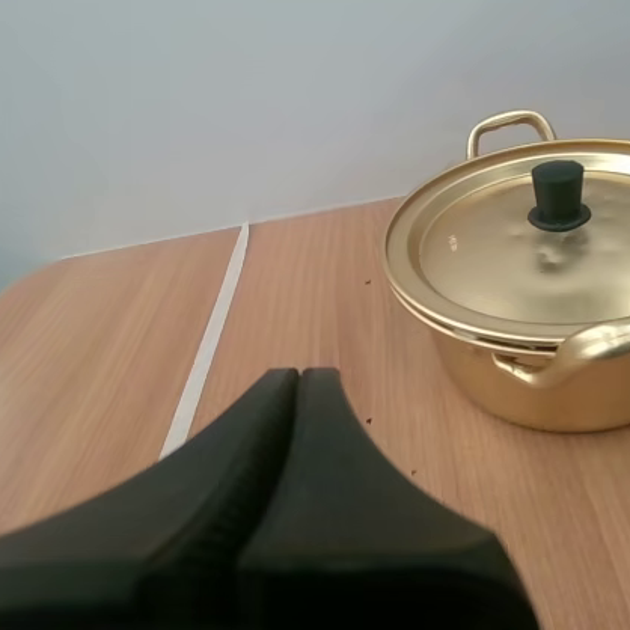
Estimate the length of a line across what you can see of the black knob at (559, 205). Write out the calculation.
Actual size ≈ 3.2 cm
Opposite edges: (559, 160), (559, 231)
Apparent size = 231 - 160 = 71 px
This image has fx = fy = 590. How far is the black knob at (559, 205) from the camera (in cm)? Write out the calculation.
Distance = focal length · actual size / apparent size = 590 · 3.2 / 71 = 26.6 cm
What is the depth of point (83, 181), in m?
0.487
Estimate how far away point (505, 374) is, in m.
0.236
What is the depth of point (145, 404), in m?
0.339
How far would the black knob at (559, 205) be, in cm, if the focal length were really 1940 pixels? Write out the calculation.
Distance = focal length · actual size / apparent size = 1940 · 3.2 / 71 = 87.4 cm
